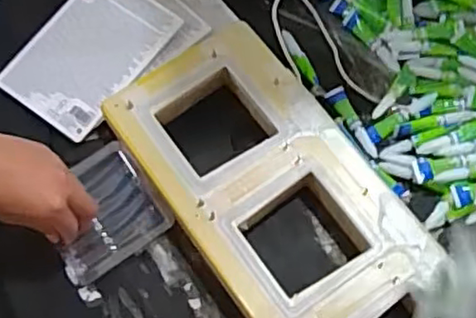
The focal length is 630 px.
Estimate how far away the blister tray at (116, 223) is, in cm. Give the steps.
Edge pixels: (67, 277), (169, 210)
Physical size ≈ 11.3 cm
Size in pixels = √((169 − 67)² + (277 − 210)²) = 122 px
Distance = focal length × physical size / size in pixels = 630 × 11.3 / 122 = 58.4 cm
